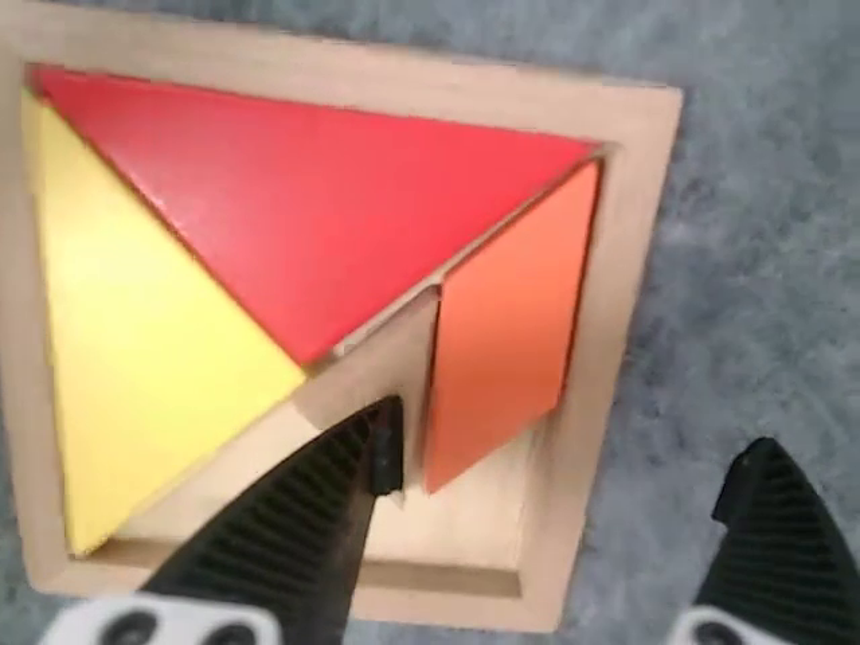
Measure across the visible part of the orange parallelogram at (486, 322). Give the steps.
True span ≈ 2.7 cm
Endpoints: (439, 314), (572, 337)
Span in pixels = sqrt((572 - 439)^2 + (337 - 314)^2) = 135 px
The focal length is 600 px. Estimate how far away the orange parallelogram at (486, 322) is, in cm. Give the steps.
Distance = focal length * true span / span in pixels = 600 * 2.7 / 135 = 12.0 cm
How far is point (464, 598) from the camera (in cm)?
14.1
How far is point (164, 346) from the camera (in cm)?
11.9
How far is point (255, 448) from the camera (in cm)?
13.5
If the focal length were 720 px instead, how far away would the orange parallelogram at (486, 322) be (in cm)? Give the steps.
Distance = focal length * true span / span in pixels = 720 * 2.7 / 135 = 14.4 cm
